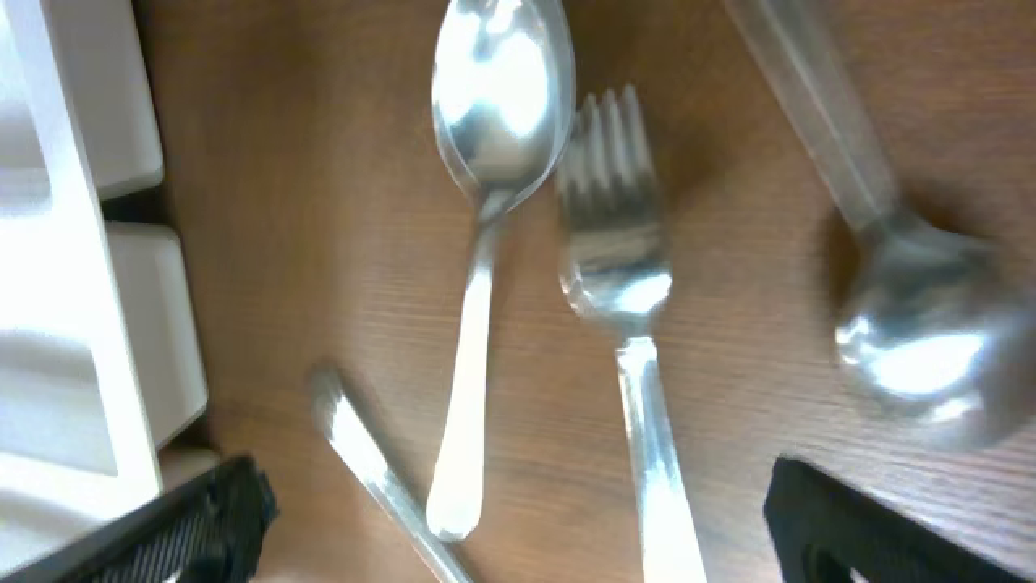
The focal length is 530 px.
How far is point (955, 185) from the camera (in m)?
0.132
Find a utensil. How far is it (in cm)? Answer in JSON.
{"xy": [617, 274], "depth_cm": 16.7}
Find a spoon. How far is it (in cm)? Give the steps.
Pixel: (933, 329)
Opposite edges: (754, 56), (999, 436)
Size in pixels = √((999 − 754)² + (436 − 56)²) = 452 px
True size ≈ 12.2 cm
Distance from the camera = focal length × true size / size in pixels = 530 × 12.2 / 452 = 14.3 cm
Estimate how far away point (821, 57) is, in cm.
13.5
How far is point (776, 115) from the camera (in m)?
0.142
